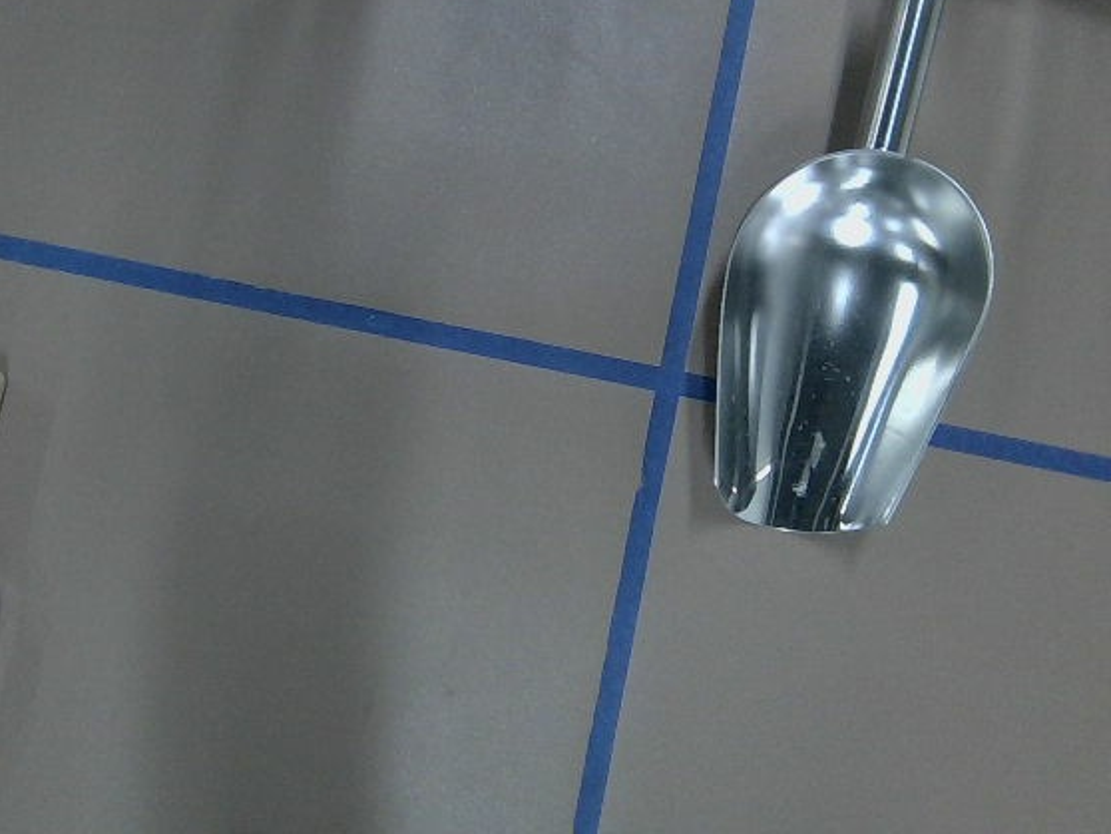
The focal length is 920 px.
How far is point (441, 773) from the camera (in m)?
0.363
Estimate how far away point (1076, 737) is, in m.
0.370
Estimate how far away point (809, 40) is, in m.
0.384
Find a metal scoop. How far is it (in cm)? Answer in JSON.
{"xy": [857, 295], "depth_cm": 33.7}
